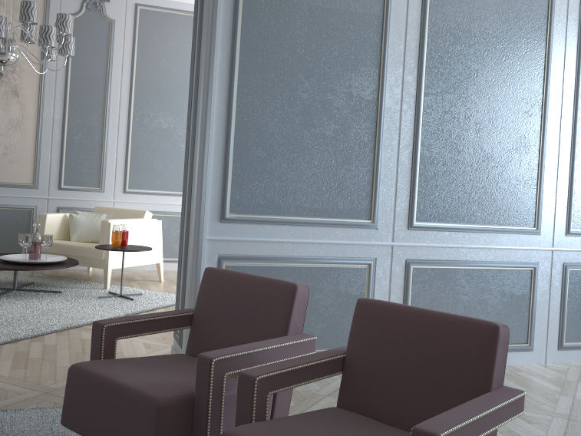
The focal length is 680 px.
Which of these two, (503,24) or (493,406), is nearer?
(493,406)

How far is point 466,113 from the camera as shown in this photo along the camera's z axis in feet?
11.9

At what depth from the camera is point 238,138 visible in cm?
324

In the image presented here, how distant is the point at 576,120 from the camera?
385 centimetres

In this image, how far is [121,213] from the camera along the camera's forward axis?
6139 mm

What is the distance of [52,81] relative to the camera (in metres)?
6.37

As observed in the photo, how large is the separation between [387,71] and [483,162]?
0.75 m

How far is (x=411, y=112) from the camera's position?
3522mm

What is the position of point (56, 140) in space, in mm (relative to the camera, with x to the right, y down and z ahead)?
(-2184, -724, 6420)

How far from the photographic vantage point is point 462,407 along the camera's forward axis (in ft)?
5.06

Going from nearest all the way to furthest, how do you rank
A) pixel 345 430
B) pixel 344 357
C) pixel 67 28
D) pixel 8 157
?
pixel 345 430 → pixel 344 357 → pixel 67 28 → pixel 8 157

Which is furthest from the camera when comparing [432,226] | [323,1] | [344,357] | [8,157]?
[8,157]

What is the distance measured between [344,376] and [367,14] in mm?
2087

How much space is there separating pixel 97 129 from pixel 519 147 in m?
4.20

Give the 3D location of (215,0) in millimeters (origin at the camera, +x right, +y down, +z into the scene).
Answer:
(-354, -1023, 3168)

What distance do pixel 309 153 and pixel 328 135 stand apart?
0.13 m

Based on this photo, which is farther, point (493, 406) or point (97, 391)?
point (97, 391)

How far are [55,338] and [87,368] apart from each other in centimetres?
195

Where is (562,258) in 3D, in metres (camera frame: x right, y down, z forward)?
(1.57, 0.23, 3.89)

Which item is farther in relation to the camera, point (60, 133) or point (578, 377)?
point (60, 133)

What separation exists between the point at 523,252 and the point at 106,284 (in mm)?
3258

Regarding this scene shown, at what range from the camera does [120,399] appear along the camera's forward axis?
1.92 metres

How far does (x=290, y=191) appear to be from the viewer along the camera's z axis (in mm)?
3341
